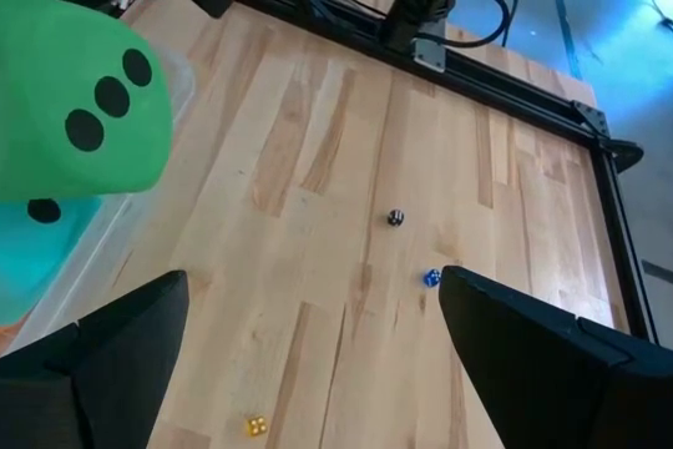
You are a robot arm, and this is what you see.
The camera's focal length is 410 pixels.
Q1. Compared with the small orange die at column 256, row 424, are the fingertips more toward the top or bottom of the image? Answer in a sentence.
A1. The fingertips are closer to the top edge than the small orange die at column 256, row 424.

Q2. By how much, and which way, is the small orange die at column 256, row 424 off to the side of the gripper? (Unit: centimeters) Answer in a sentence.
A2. To be in line with the small orange die at column 256, row 424, the fingertips should slide 3.4 cm to the left.

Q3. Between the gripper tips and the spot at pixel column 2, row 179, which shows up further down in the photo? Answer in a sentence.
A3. The gripper tips are further down in the photo.

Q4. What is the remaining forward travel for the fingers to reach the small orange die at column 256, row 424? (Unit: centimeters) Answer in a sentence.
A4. Looking down the gripper's axis, the fingertips are behind the small orange die at column 256, row 424 by 15.5 cm.

